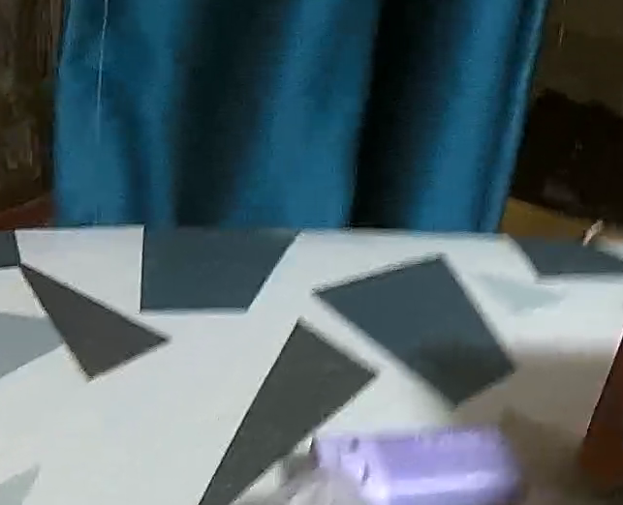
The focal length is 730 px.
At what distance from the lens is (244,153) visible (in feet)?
1.653

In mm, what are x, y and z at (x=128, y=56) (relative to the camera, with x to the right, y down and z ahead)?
(-122, -131, 455)

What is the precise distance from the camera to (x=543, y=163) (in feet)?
3.194

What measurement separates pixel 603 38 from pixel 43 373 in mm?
1115

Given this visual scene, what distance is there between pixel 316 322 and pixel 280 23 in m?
0.193

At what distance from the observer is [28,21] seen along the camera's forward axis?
100.5cm

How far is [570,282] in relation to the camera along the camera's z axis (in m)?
0.490

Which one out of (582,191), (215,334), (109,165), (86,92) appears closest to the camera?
(215,334)

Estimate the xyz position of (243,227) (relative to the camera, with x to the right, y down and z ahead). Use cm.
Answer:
(-5.0, -1.9, 53.2)

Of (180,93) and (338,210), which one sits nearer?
(180,93)

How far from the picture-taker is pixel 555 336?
0.423m

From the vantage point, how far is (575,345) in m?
0.416

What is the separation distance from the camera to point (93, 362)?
1.199ft

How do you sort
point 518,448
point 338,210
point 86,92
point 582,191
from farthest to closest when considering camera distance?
point 582,191 > point 338,210 > point 86,92 > point 518,448

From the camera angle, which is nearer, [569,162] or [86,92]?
[86,92]

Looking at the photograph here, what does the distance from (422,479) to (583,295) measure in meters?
0.250

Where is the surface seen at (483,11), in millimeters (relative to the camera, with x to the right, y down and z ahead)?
(120, -182, 504)

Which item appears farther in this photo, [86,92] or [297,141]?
[297,141]

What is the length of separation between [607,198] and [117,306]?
2.425ft

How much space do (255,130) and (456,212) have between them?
0.188 m

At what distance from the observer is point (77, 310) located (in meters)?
0.408

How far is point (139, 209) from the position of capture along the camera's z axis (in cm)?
52.6

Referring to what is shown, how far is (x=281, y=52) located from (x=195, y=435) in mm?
257
